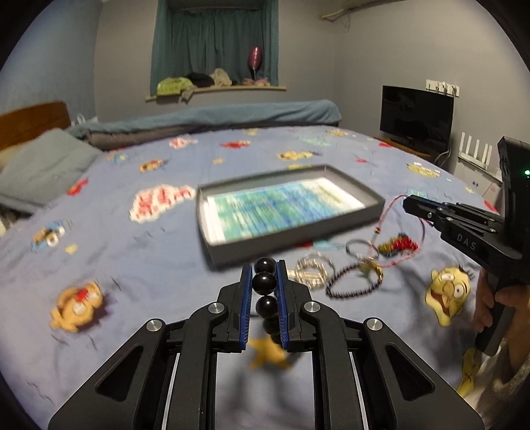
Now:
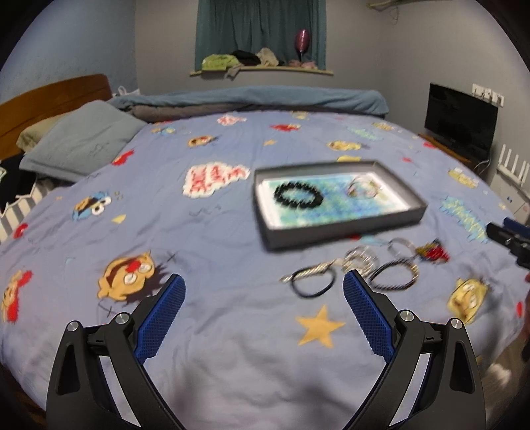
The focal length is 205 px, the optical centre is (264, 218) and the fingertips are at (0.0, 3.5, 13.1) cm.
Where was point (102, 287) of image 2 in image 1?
[54, 318]
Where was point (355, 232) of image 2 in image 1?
[306, 239]
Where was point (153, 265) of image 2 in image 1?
[100, 294]
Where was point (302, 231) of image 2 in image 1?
[247, 243]
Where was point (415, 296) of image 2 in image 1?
[383, 298]
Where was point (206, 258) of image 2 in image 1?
[149, 282]
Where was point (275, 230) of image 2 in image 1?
[216, 245]
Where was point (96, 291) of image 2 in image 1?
[49, 322]
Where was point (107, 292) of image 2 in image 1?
[59, 322]
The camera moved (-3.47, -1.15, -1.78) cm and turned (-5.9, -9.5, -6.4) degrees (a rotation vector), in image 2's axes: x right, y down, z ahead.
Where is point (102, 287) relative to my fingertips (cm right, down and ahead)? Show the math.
Match in image 1: (54, 318)
Lens distortion: too large to triangulate
Depth by eye ≈ 19.8 cm
Right of the camera ≈ -21.8 cm
Down from the camera ≈ 9.4 cm
From the fingertips = (right, down, depth) - fingertips = (-21.8, 9.4, 19.8) - (0.0, 3.5, 13.1) = (-21.8, 5.9, 6.7) cm
Between the fingers? no
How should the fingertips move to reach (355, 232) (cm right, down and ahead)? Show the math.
Match in image 1: (306, 239)
Lens distortion: too large to triangulate
Depth by eye ≈ 28.0 cm
Right of the camera ≈ 13.3 cm
Down from the camera ≈ 2.1 cm
From the fingertips = (right, down, depth) - fingertips = (13.3, 2.1, 28.0) - (0.0, 3.5, 13.1) = (13.3, -1.4, 14.9) cm
Between the fingers? no
